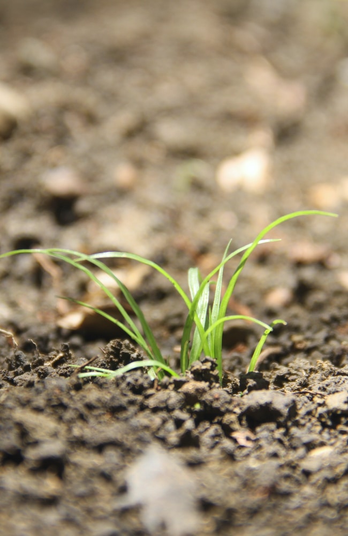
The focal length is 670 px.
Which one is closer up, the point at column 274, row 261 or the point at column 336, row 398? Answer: The point at column 336, row 398
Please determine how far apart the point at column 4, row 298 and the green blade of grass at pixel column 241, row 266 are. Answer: 92 mm
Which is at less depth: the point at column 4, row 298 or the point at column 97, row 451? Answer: The point at column 97, row 451
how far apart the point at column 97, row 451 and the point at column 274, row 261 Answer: 119 mm
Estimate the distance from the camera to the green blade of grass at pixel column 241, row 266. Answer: 197 mm
